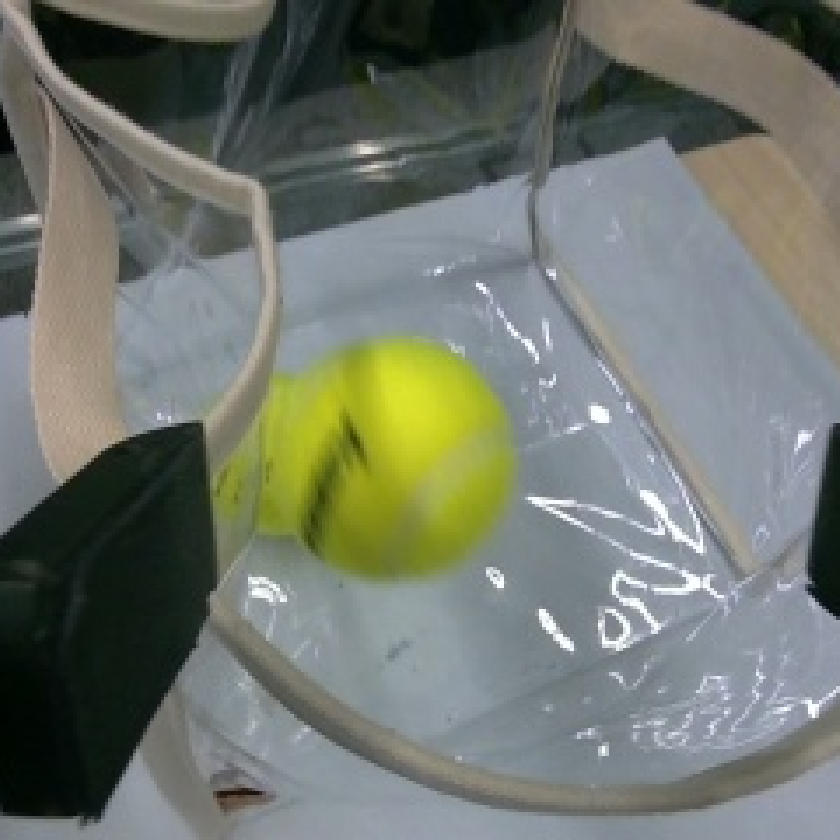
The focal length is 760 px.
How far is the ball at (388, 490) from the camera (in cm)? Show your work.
True size ~ 10.3 cm
Opposite edges: (388, 341), (388, 579)
Apparent size = 579 - 341 = 238 px
Distance = focal length * true size / apparent size = 760 * 10.3 / 238 = 32.9 cm
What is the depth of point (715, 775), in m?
0.106
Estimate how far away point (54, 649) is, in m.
0.062
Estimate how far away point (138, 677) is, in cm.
7.5
